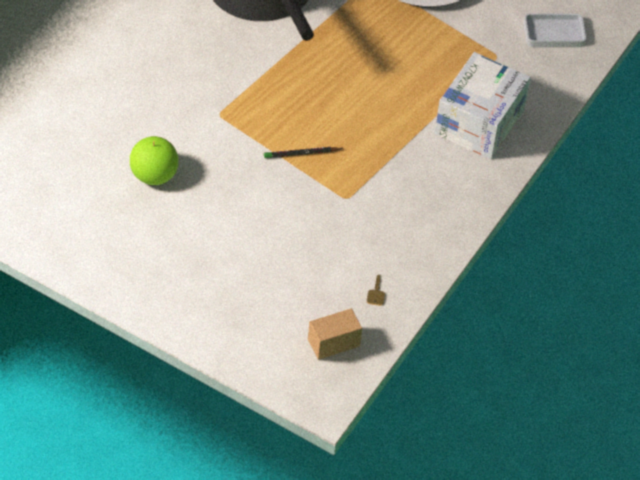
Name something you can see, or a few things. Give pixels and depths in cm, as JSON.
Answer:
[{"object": "tray", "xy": [554, 30], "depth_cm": 381.0}, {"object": "box", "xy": [334, 333], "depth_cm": 332.0}]

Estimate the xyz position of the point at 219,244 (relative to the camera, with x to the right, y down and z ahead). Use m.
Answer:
(-0.163, 0.007, 3.477)

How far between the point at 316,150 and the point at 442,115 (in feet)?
0.722

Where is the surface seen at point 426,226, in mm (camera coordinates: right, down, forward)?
(175, -22, 3525)

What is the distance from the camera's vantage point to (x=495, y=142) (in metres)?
3.595

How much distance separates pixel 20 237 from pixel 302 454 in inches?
34.28

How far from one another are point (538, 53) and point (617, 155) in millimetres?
861

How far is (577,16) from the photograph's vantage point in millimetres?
3823

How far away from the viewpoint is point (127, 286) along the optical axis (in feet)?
11.204

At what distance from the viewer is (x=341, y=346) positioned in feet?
10.978

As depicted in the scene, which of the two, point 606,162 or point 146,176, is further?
point 606,162

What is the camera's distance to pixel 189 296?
11.188 feet

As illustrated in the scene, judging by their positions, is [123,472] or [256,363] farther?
[123,472]

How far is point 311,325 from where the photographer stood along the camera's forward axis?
3.328 metres

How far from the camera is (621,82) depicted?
471.9 cm

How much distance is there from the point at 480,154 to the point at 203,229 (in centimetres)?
49.6

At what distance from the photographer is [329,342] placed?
3.322 metres

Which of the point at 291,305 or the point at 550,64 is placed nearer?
the point at 291,305
